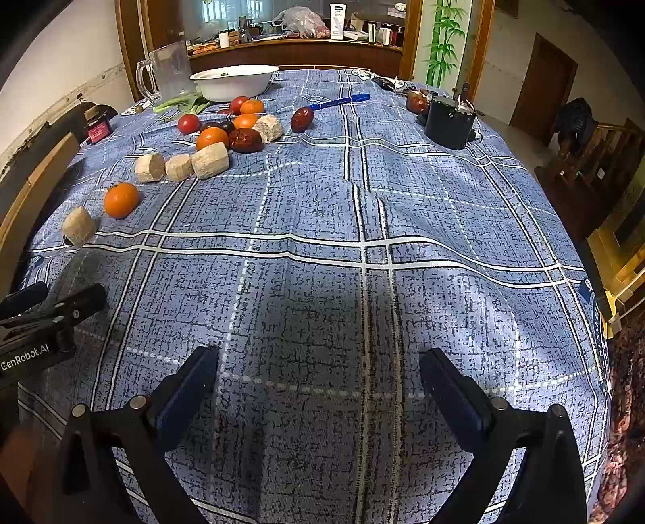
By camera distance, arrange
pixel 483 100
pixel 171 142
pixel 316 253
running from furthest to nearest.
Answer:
pixel 483 100, pixel 171 142, pixel 316 253

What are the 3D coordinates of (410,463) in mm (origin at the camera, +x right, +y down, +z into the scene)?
(41, 83, 82)

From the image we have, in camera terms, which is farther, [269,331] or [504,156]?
[504,156]

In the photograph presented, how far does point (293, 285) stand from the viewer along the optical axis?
0.133 meters

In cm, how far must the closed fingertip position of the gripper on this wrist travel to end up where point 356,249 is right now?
6.0

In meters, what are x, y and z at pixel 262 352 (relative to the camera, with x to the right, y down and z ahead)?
(-0.027, 0.035, 0.112)

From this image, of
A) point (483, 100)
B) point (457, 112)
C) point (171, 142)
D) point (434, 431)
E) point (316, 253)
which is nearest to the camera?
point (434, 431)

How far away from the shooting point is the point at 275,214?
164mm

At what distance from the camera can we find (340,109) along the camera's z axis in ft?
0.924

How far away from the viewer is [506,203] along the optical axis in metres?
0.176

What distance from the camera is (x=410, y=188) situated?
183 mm

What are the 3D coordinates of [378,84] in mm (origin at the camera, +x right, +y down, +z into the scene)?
(117, -379, 365)

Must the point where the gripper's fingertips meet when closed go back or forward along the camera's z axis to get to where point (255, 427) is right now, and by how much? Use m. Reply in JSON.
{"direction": "back", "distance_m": 0.037}

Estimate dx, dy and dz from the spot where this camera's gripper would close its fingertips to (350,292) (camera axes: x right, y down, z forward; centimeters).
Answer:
(1.6, -2.9, 0.2)

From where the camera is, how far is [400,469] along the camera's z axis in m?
0.081

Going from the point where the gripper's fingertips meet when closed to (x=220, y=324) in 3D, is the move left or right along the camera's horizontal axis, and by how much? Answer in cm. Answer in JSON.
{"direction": "left", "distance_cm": 5.2}

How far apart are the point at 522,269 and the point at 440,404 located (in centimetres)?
12.6

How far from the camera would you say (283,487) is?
0.077 metres

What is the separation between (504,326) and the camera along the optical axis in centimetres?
10.1

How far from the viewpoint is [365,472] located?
0.268 ft

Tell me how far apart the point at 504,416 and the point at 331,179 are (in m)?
0.162

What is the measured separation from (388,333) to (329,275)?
0.045 m

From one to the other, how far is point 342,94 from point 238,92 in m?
0.165

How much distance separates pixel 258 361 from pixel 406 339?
0.240 ft

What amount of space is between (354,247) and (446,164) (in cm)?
15.4

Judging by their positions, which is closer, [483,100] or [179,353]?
[179,353]

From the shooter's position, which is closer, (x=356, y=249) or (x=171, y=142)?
(x=356, y=249)
